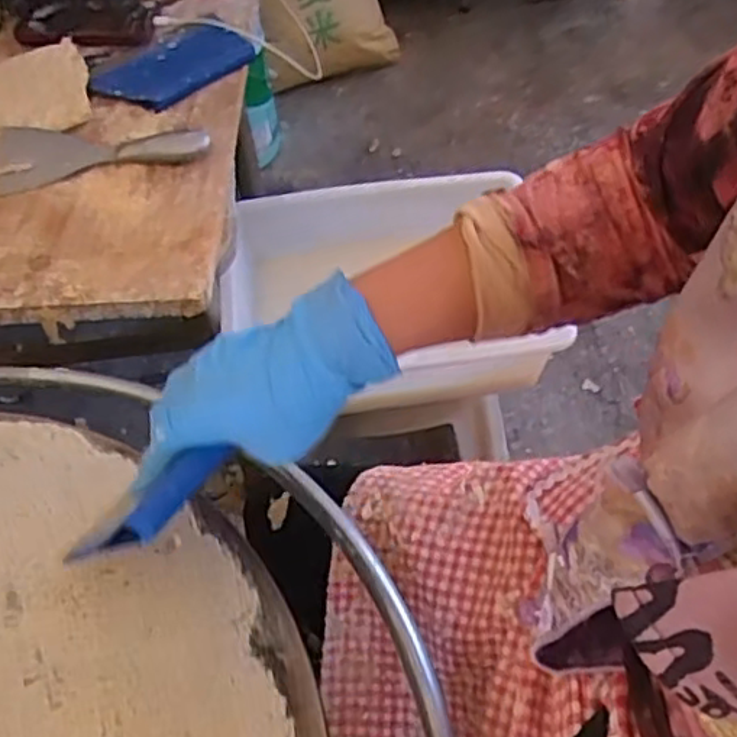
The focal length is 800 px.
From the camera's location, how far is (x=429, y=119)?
1.730 m

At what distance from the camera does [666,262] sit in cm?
40.9

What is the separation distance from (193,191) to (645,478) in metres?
0.632

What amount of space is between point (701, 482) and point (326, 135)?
1.629 meters

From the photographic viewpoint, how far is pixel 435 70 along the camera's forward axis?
1.846 m

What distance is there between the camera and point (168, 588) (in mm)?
506

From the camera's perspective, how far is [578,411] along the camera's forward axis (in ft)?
4.091

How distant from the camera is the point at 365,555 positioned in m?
0.549

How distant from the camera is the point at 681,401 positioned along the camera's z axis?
0.931 ft

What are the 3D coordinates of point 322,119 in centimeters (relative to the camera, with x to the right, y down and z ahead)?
(-9.3, -54.2, 177.1)

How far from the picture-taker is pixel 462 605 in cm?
55.5

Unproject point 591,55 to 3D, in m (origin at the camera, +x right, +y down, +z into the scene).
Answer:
(0.536, -0.741, 1.885)

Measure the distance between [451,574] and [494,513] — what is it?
5.3cm

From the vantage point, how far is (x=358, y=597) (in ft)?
1.994

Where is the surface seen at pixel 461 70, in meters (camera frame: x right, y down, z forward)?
(0.220, -0.683, 1.841)
